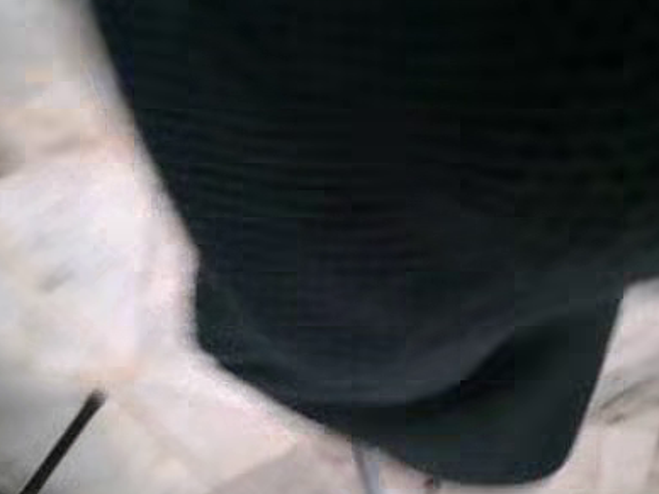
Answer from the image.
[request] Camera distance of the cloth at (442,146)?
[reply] It's roughly 2.8 in from the lens.
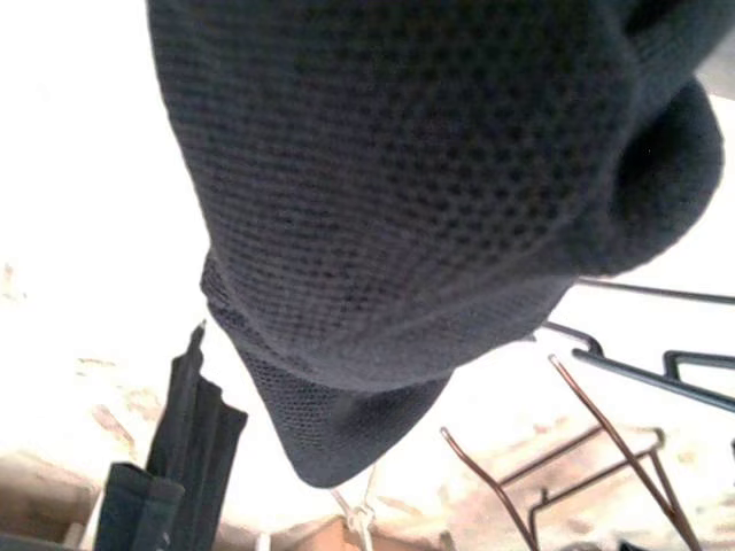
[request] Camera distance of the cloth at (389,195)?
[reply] It's roughly 2.8 in from the lens.
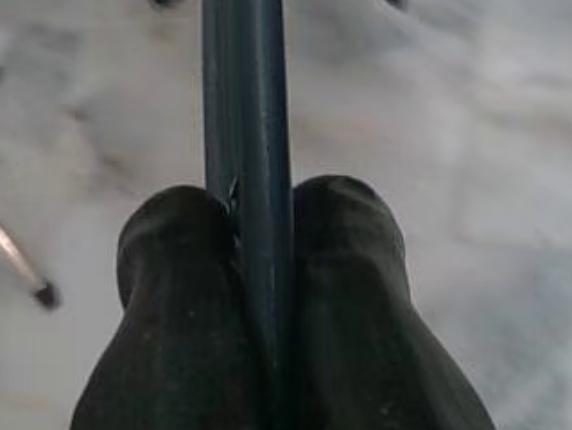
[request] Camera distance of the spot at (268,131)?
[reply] It's roughly 3.2 in from the lens.
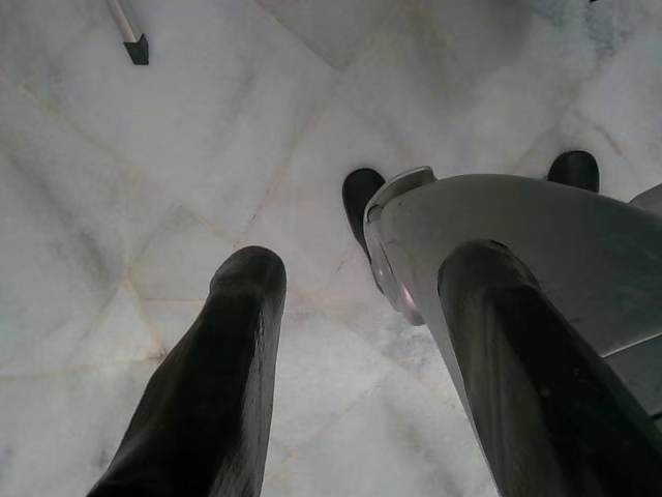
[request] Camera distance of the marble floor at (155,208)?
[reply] It's roughly 23.2 in from the lens.
